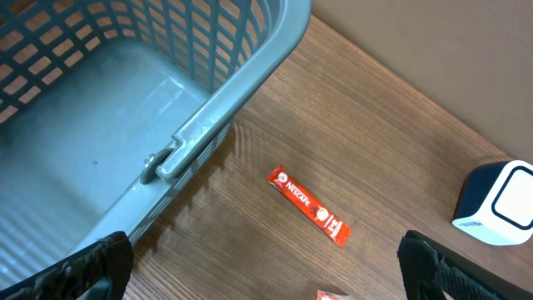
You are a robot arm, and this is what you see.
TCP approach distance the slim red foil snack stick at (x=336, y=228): 25.1 cm
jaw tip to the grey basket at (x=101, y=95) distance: 39.6 cm
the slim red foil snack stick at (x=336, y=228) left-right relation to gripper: right
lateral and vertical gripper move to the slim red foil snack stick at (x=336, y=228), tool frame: right: 10.6 cm / down: 21.9 cm
